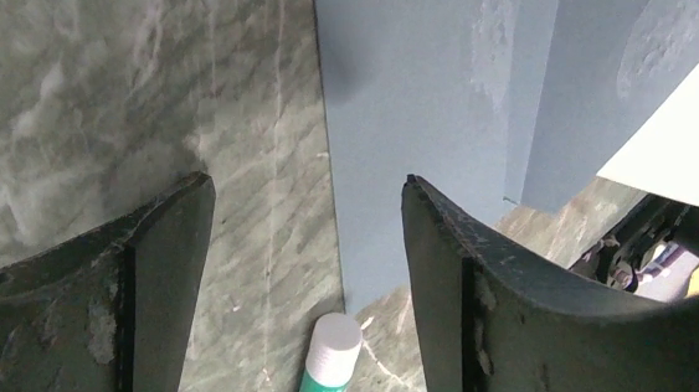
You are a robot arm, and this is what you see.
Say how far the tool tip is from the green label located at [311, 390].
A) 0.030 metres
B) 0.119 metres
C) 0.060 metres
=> B) 0.119 metres
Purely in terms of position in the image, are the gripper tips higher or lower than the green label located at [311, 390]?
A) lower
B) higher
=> B) higher
